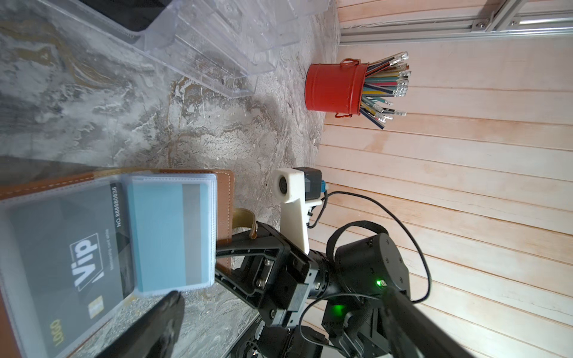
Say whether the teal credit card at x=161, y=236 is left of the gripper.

yes

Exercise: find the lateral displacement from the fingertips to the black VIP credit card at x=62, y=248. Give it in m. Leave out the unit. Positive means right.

-0.116

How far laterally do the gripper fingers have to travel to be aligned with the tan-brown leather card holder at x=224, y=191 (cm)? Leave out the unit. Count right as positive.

-4.6

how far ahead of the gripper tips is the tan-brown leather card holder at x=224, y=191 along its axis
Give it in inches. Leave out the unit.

3.6

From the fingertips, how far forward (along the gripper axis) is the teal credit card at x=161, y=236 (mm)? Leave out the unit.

53

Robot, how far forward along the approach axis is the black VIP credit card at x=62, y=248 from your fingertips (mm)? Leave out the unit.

22

